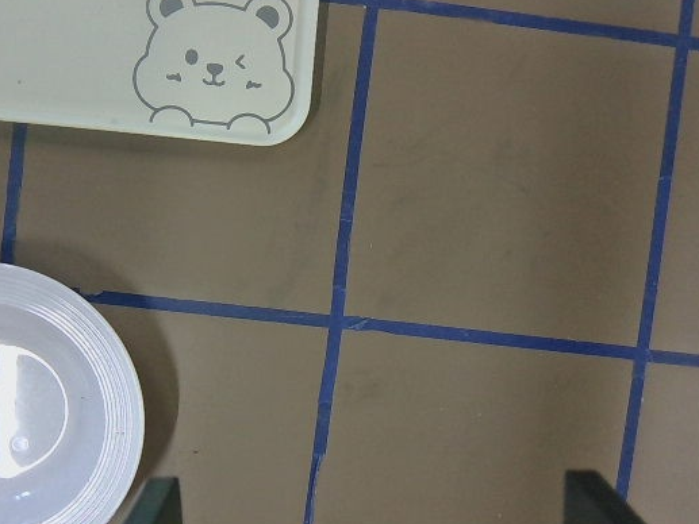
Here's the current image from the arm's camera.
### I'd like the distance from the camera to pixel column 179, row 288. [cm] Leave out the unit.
46.5

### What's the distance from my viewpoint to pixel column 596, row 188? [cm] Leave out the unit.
48.5

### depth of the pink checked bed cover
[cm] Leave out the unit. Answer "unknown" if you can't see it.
unknown

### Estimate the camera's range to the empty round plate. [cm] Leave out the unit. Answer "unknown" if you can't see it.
45.4

